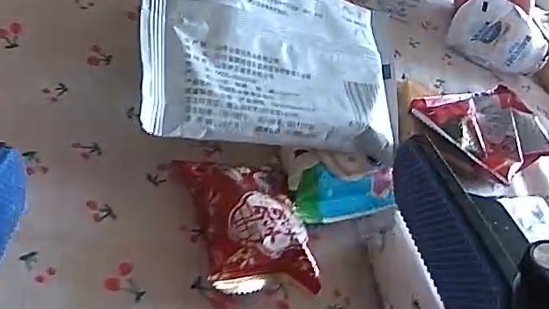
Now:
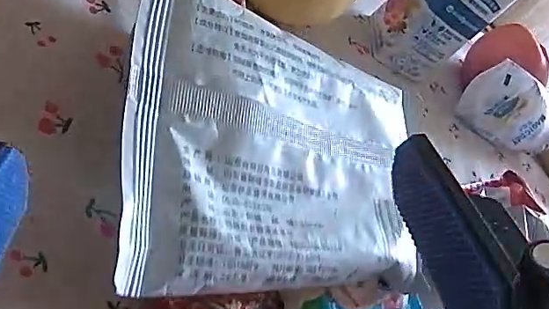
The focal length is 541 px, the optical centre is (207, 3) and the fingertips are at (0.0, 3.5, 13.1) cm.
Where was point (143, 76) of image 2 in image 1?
out of view
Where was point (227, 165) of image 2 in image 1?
[217, 51]
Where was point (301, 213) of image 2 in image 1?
[280, 86]
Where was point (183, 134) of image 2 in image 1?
[183, 30]
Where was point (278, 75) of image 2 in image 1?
out of view
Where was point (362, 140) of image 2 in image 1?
[329, 39]
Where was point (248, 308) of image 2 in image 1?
[256, 174]
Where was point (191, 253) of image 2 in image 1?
[195, 105]
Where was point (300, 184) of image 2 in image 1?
[278, 66]
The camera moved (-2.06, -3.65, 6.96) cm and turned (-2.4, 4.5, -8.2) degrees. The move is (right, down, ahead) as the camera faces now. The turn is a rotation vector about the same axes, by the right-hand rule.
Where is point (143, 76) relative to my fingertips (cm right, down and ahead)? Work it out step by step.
Same point in image 1: out of view, so can't triangulate
Depth by eye ~ 14.3 cm
Right of the camera = (x - centre x) * depth / focal length = (143 - 207) * 14.3 / 541 = -1.7 cm
Down from the camera = (y - centre y) * depth / focal length = (76 - 3) * 14.3 / 541 = 1.9 cm
From the fingertips = (right, down, depth) - fingertips = (-1.7, 1.9, 14.3) - (0.0, 3.5, 13.1) = (-1.7, -1.6, 1.2) cm
Would closing now pinch that exact spot? no
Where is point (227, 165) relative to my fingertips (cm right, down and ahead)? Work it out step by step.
Same point in image 1: (217, 51)
Lens distortion: small
Corrected for the turn = (217, 51) rotated by (2.4, -4.5, 8.2) degrees = (169, 26)
Disparity in y = 26 - 165 = -139 px
Pixels from centre = 26 - 3 = 23 px
Depth = (focal length * move down - pixels from centre * move ahead) / disparity = (541 * (-3.65) - 23 * 6.96) / (-139) = (-1974.65 - 160.08) / (-139) = -2134.73 / (-139) = 15.4 cm
Right of the camera ~ 0.6 cm
Down from the camera ~ 4.8 cm
From the fingertips = (right, down, depth) - fingertips = (0.6, 4.8, 15.4) - (0.0, 3.5, 13.1) = (0.6, 1.3, 2.3) cm
Would closing now pinch that exact spot? no
